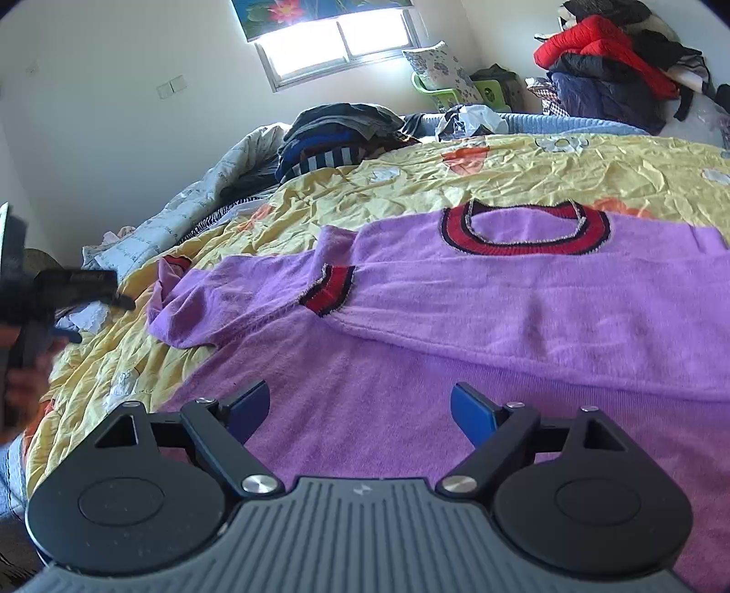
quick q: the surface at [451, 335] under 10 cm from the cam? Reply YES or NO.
NO
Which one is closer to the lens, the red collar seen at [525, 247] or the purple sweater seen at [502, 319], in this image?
The purple sweater.
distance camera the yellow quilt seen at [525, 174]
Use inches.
Roughly 15.9 in.
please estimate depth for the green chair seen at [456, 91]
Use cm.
About 168.6 cm from the camera.
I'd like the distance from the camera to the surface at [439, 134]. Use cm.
Roughly 76.4 cm from the viewpoint.
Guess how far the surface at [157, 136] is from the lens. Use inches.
61.6 in from the camera.
